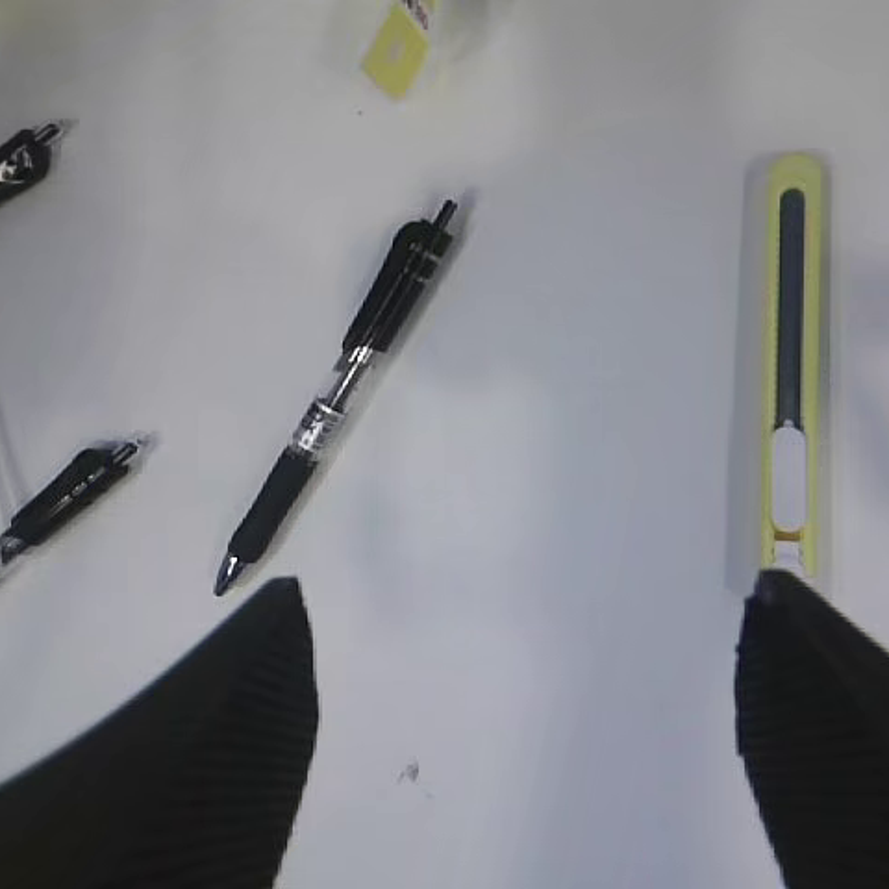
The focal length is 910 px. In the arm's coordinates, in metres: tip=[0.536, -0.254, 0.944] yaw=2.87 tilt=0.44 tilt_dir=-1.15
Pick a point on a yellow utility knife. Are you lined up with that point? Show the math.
Yellow utility knife: pixel (797, 184)
Where the gripper would land: (655, 448)
Gap right in the image ≈ 0.037 m
Gap up in the image ≈ 0.075 m
Image right, in the arm's axes = (cos(yaw), sin(yaw)) = (cos(2.87), sin(2.87)) = (-0.963, 0.268)
Image up, in the arm's axes = (-sin(yaw), cos(yaw)) = (-0.268, -0.963)
Move = gap right · image right + gap up · image up = 0.037 · (-0.963, 0.268) + 0.075 · (-0.268, -0.963) = (-0.056, -0.062) m
Goal = tip + move = (0.536, -0.254) + (-0.056, -0.062) = (0.480, -0.316) m
Distance to move = √((-0.056)² + (-0.062)²) = 0.084 m
Lined up (within 0.02 m)? 0.084 ≥ 0.02, so no
